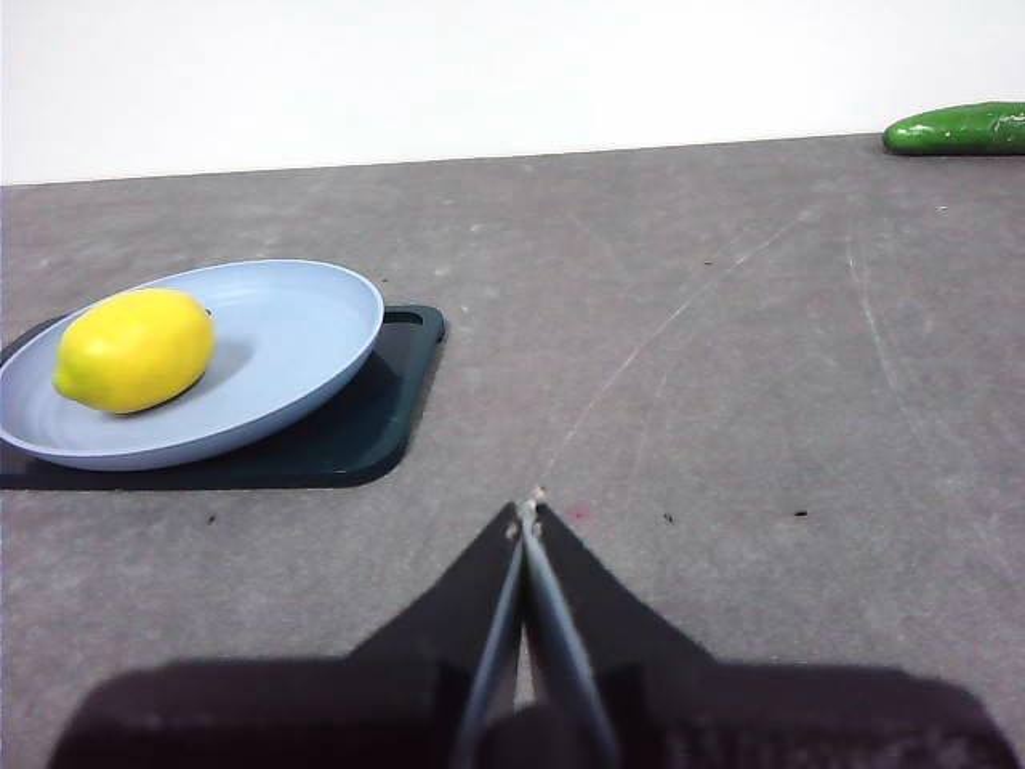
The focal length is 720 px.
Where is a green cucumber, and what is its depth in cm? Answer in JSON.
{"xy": [960, 128], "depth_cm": 63.5}
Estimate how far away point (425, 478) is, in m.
0.331
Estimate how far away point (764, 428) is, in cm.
34.4
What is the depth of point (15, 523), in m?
0.324
